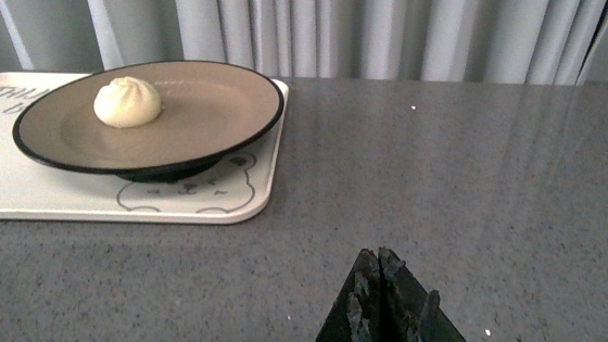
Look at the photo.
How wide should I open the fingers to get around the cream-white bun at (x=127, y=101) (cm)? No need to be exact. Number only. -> 6
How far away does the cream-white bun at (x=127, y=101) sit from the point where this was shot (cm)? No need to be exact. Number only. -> 40
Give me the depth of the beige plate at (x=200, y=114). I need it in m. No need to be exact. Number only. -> 0.45
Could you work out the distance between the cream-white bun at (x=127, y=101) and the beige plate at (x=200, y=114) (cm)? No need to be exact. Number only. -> 7
